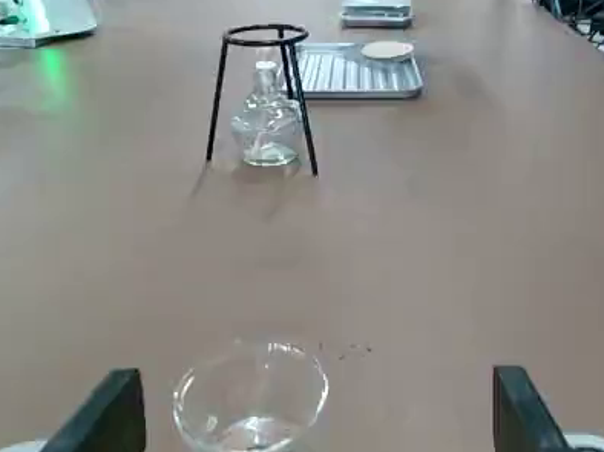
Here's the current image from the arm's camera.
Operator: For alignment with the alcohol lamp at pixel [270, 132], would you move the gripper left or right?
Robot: left
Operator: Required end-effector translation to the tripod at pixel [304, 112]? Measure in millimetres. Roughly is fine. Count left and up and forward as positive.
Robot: 41, 54, 408
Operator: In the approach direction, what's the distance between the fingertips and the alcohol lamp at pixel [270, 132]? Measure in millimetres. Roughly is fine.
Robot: 418
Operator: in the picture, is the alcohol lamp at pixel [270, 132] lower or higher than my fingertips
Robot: higher
